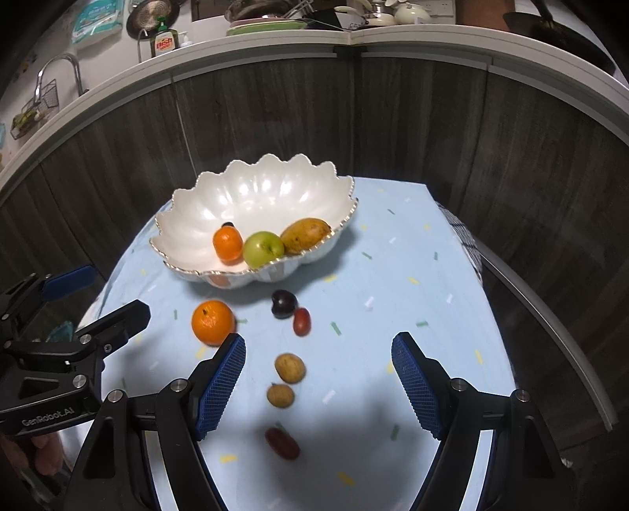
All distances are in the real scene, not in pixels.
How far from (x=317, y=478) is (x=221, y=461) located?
3.17 inches

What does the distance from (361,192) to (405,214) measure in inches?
3.77

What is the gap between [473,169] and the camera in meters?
0.331

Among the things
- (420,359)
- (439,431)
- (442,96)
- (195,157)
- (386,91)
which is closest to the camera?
(439,431)

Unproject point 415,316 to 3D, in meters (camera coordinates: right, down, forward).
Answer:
(0.101, 0.048, 0.235)

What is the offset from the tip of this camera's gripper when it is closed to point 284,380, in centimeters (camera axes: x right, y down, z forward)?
(-3.0, 5.7, 6.1)

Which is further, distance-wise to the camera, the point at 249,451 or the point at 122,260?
the point at 122,260

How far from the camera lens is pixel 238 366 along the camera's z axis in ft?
0.325

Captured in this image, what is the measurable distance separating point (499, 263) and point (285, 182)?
40.9cm

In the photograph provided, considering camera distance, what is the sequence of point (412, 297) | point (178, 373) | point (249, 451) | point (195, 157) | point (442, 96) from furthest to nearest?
point (195, 157) → point (442, 96) → point (412, 297) → point (178, 373) → point (249, 451)

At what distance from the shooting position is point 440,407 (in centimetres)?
6.2

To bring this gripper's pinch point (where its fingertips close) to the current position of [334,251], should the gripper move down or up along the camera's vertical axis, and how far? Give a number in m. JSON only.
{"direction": "up", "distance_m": 0.061}

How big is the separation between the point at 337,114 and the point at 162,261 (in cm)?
54.3

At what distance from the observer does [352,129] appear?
1.940 feet

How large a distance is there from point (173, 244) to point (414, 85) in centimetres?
50.7

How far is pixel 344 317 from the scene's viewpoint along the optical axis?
243 millimetres

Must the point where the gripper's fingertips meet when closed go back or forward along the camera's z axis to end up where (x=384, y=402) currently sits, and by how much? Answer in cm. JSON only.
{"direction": "forward", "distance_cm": 5.0}

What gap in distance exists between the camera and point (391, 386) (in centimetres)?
18.8

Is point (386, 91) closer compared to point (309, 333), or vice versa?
point (309, 333)

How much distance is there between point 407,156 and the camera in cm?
46.6

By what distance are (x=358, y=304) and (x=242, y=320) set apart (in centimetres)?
12.5

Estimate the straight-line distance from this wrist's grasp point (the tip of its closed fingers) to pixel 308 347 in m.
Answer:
0.101

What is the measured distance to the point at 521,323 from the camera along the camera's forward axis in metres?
0.325

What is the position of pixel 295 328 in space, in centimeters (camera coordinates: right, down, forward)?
(-2.2, 5.6, 22.9)

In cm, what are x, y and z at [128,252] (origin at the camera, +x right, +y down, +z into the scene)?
(-32.7, -3.1, 32.2)

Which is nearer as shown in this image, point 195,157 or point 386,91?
point 386,91

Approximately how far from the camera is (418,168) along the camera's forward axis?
0.452 metres
